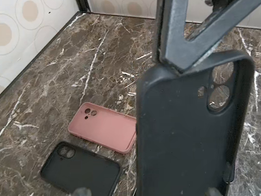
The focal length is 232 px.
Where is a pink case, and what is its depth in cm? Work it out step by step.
Pixel: (104, 128)
Endpoints: (98, 143), (110, 109)
Size in the image = √((110 − 98)² + (143 − 109)²) = 36 px
Physical size ≈ 7.4 cm
Depth = focal length × physical size / size in the image = 232 × 7.4 / 36 = 47.7 cm
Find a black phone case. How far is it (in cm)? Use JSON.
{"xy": [190, 148], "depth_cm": 15.6}
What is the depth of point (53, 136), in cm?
49.6
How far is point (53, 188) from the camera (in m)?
0.420
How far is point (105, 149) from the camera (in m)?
0.459
